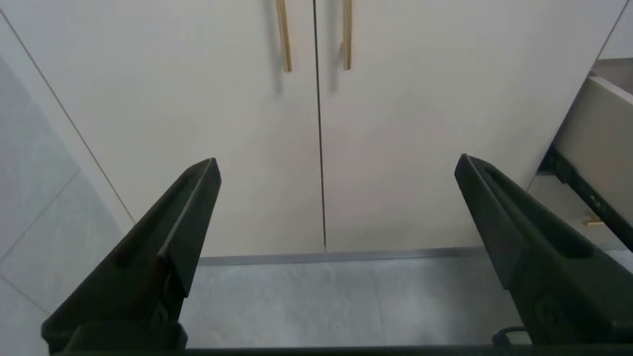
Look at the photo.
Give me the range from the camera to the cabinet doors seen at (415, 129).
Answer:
roughly 52.4 cm
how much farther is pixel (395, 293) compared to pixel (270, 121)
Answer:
roughly 26.2 cm
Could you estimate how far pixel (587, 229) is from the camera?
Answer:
roughly 70.6 cm
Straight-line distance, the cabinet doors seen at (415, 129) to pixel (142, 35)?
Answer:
roughly 41.6 cm
